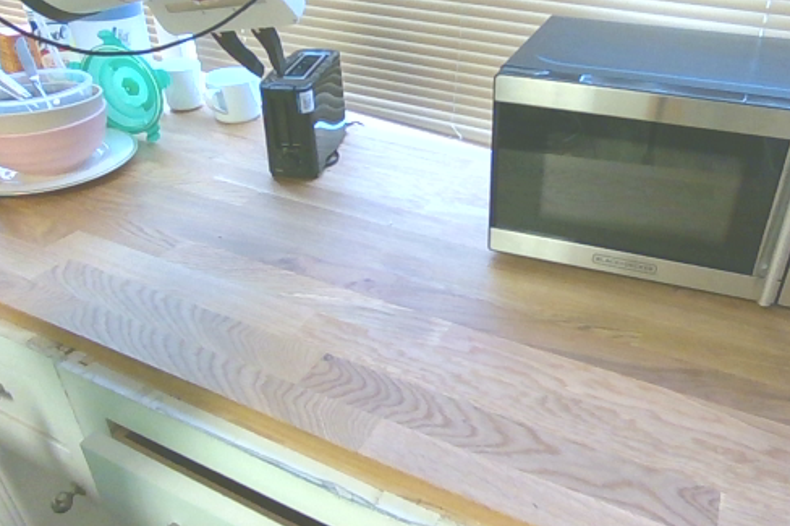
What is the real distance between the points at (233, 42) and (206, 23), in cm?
4.4
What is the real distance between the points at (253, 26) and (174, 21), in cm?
10.4
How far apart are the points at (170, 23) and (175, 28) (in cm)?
0.9
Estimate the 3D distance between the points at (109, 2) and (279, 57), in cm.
24.5
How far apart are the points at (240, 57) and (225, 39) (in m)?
0.03
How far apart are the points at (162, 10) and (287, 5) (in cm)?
17.5
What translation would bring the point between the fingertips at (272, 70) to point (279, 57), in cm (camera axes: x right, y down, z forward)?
2.1, -0.8, -4.1
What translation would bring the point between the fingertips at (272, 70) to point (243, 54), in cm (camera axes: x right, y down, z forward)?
-2.9, -1.4, -3.4
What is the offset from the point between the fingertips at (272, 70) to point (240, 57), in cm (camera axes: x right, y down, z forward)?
-3.5, -1.1, -3.0
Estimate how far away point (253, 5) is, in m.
0.78
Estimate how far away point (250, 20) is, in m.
0.80
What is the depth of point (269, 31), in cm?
82.9
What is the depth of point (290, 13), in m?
0.78
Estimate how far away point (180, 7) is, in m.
0.80
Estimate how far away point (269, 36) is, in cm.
83.0
